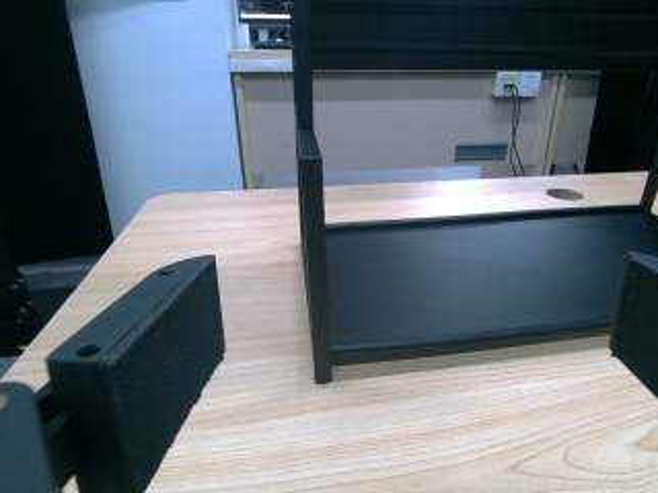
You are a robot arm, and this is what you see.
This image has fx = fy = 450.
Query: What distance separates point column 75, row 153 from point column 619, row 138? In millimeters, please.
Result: 1746 mm
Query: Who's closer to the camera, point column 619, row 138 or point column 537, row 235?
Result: point column 537, row 235
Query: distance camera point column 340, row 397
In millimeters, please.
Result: 265 mm
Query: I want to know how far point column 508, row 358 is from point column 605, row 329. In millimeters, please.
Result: 79 mm
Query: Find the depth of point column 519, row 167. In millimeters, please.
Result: 1751 mm
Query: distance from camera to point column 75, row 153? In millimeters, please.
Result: 1427 mm
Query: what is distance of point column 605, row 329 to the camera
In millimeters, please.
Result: 301 mm
